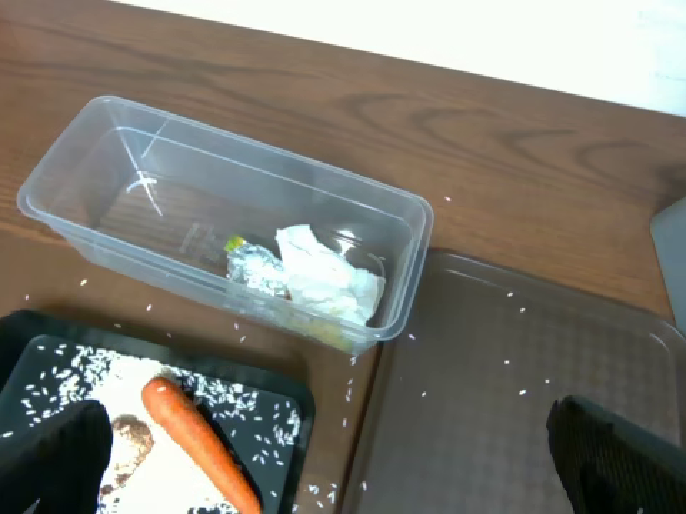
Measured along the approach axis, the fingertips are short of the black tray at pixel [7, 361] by 0.237 metres.
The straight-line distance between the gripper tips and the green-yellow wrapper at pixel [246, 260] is 0.346 metres.
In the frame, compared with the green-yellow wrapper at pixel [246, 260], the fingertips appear lower.
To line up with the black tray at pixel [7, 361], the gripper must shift left.
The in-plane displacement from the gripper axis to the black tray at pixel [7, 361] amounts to 0.273 metres left and 0.177 metres down.
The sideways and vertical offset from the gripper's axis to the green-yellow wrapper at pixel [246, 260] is 0.079 metres left and 0.120 metres down.
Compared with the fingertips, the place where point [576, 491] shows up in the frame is lower.
